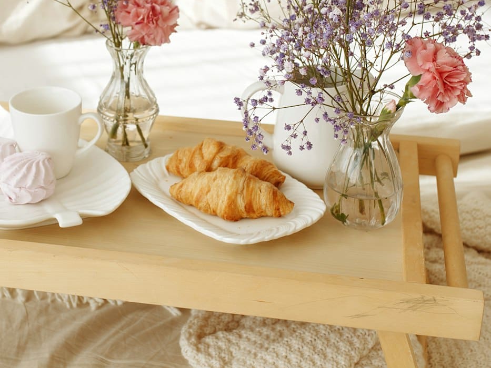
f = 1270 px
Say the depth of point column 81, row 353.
Around 131 cm
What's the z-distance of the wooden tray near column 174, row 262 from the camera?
Around 115 cm
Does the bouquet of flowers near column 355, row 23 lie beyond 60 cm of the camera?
Yes
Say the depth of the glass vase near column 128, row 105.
Around 135 cm
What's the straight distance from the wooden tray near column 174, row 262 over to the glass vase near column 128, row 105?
Around 25 cm
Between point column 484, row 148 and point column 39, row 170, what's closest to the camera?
Point column 39, row 170
